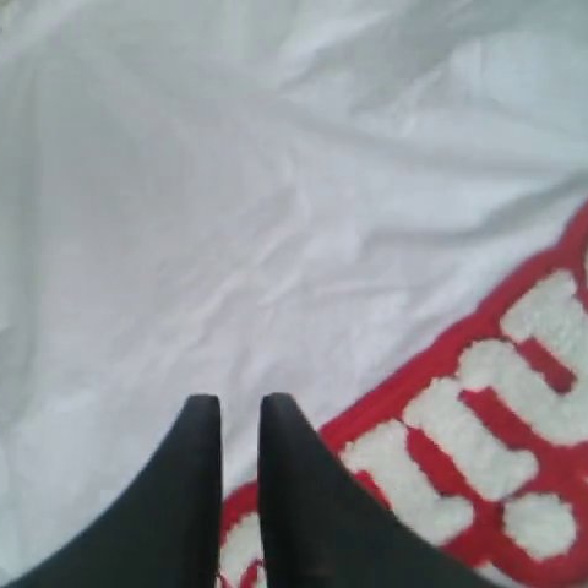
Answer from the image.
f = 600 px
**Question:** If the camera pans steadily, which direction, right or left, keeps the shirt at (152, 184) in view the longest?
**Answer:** Left.

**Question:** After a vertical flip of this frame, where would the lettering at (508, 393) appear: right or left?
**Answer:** Right.

